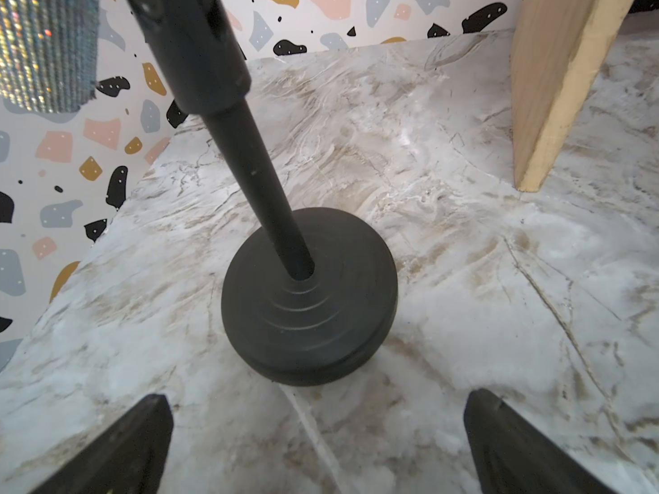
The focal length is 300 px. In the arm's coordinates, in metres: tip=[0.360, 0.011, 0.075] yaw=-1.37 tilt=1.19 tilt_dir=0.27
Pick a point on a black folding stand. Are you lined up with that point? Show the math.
Black folding stand: at (311, 276)
Spot straight below the gripper: (343, 445)
Gap right in the picture ≈ -0.013 m
Gap up in the picture ≈ 0.076 m
Picture right, in the arm's axes = (cos(yaw), sin(yaw)) = (cos(-1.37), sin(-1.37)) = (0.199, -0.980)
Picture up, in the arm's axes = (-sin(yaw), cos(yaw)) = (0.980, 0.199)
Move = gap right × picture right + gap up × picture up = -0.013 × (0.199, -0.980) + 0.076 × (0.980, 0.199) = (0.072, 0.028) m
Target = tip + move = (0.360, 0.011) + (0.072, 0.028) = (0.432, 0.039) m
Length of the move = √(0.072² + 0.028²) = 0.077 m
Lined up (within 0.02 m)? 0.077 ≥ 0.02, so no
